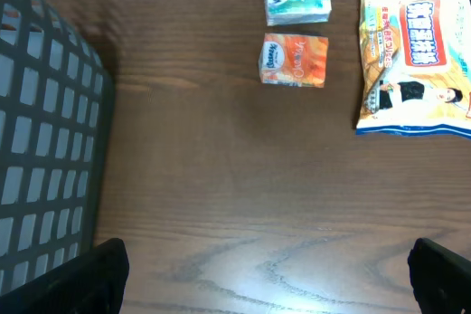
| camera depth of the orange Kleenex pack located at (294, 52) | 12.8 inches |
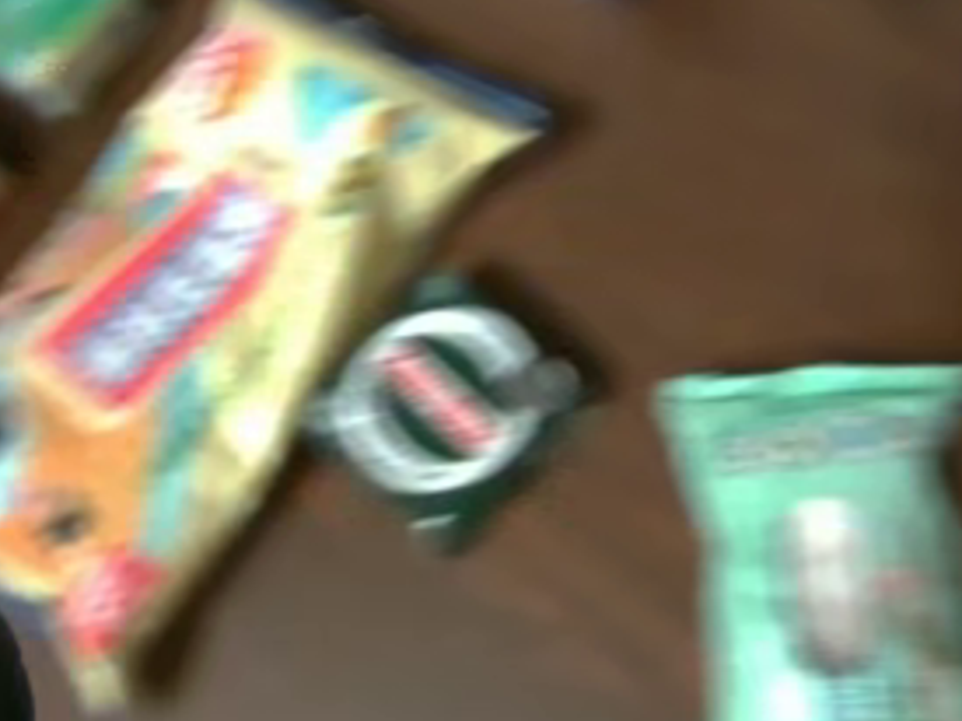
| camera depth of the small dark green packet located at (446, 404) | 13.1 inches |
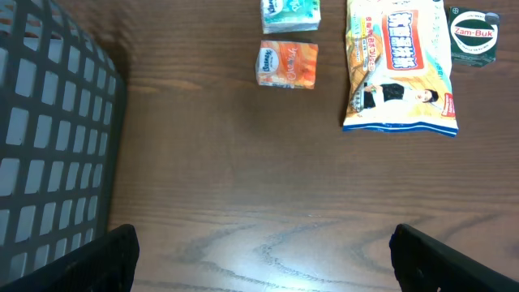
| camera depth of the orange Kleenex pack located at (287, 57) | 12.8 inches |
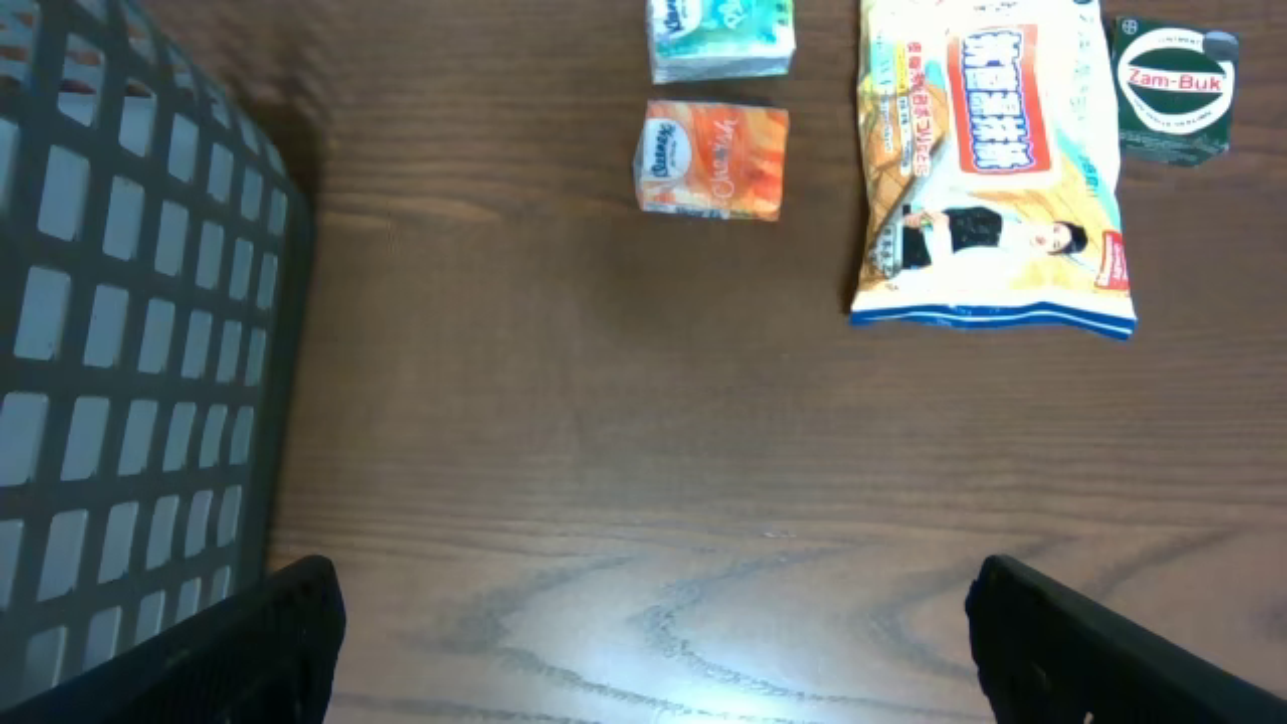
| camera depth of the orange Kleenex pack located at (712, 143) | 12.8 inches |
